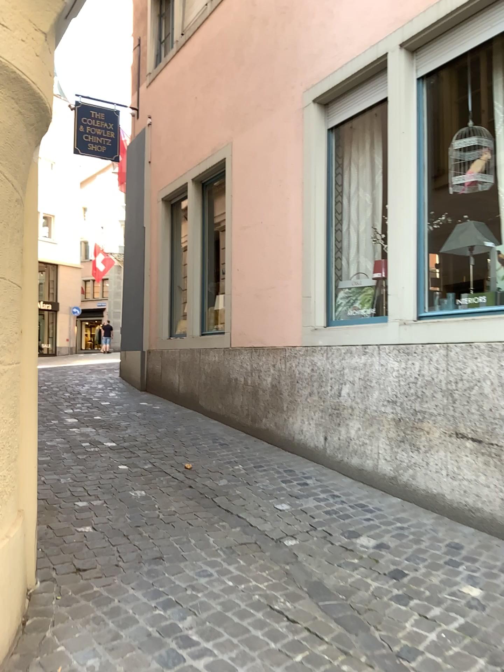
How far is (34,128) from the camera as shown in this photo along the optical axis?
2.06m

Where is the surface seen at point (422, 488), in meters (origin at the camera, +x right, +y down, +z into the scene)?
(1.12, 1.02, 3.72)

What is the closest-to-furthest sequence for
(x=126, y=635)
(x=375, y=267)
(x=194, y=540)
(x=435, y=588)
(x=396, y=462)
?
1. (x=126, y=635)
2. (x=435, y=588)
3. (x=194, y=540)
4. (x=396, y=462)
5. (x=375, y=267)

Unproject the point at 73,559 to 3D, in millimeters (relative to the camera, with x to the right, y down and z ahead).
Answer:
(-874, 1095, 2730)

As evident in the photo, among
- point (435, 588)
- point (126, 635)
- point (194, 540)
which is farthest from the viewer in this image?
point (194, 540)

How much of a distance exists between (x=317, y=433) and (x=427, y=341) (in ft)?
4.44

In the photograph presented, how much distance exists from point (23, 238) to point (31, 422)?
2.59 ft

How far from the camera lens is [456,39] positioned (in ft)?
12.7

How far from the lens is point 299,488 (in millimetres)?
4055

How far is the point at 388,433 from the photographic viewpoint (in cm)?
402

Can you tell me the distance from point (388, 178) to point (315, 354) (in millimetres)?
1520

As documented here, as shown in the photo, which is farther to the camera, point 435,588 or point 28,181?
point 435,588

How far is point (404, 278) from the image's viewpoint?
4.05m

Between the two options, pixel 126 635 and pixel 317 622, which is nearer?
pixel 126 635

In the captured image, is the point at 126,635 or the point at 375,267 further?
the point at 375,267

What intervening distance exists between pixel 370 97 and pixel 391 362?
2.08 meters

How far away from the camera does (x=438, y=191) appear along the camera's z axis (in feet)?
13.5

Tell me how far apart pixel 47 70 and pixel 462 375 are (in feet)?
9.17

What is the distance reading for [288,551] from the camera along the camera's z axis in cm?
301

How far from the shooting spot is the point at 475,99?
392cm

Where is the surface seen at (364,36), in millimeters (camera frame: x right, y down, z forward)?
(834, -2217, 4184)

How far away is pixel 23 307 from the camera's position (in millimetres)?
2393

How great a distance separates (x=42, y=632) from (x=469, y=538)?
2.29m
